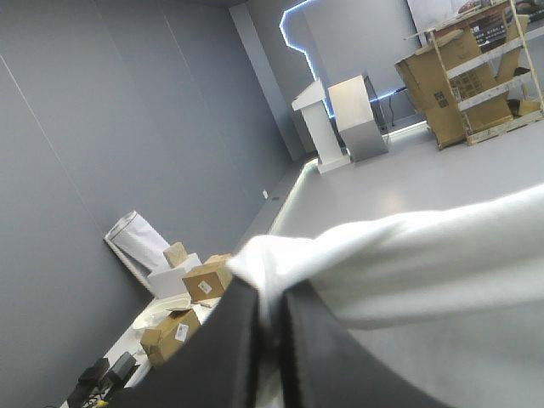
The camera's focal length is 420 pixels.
Give me the direct distance from the surface at (325, 16) to the surface at (42, 376). I need it in meters. Number only.
Answer: 4.26
Give me the direct distance from the surface at (222, 320) to the surface at (377, 38). I need it in meters. Number only.
Answer: 4.98
Give me the direct distance from the surface at (335, 48) to the surface at (93, 388). I need it in meters. Number only.
Answer: 4.25
Give me the range from the camera to the surface at (377, 38). I need it in meters. Number only.
Answer: 4.64
Say whether the surface at (42, 376) is located less than 0.9 metres from the camera that shot this.
Answer: no
